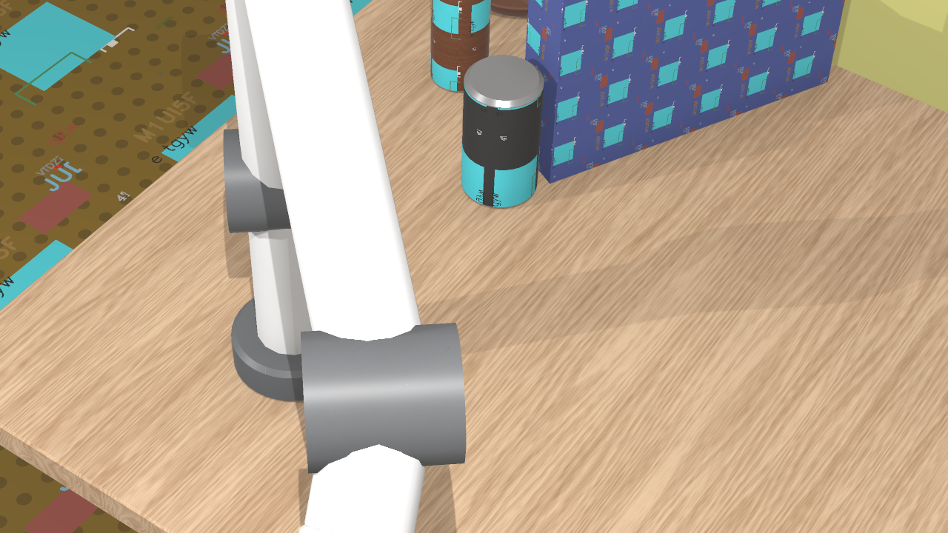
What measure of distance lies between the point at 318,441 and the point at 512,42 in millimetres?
879

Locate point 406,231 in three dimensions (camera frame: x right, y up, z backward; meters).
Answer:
(-0.057, 0.030, -1.561)

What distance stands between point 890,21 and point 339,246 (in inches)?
49.72

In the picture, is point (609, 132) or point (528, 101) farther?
point (609, 132)

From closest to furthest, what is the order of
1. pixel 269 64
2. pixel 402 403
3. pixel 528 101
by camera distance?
1. pixel 402 403
2. pixel 269 64
3. pixel 528 101

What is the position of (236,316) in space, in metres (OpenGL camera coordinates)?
(-0.186, -0.039, -1.446)

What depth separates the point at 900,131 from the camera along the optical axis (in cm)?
166.4

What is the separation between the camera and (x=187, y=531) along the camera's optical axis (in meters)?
1.342

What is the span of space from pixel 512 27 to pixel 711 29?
0.245m

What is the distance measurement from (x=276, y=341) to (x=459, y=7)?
0.375 metres

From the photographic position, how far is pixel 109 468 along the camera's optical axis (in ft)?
4.527

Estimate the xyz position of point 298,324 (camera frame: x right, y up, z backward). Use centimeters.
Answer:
(-13.3, -4.4, -139.2)

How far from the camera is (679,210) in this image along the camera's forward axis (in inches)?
62.46

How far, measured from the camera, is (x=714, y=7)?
1557 mm

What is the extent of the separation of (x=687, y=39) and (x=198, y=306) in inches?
18.47

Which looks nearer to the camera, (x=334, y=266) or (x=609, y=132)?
(x=334, y=266)

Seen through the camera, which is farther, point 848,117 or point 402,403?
point 848,117

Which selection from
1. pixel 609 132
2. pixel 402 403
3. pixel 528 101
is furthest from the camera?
pixel 609 132

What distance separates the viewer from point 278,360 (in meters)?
1.411

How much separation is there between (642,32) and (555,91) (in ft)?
0.287

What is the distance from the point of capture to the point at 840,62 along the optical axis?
213.7cm

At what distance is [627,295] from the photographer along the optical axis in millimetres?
1516

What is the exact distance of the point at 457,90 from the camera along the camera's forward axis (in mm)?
1680
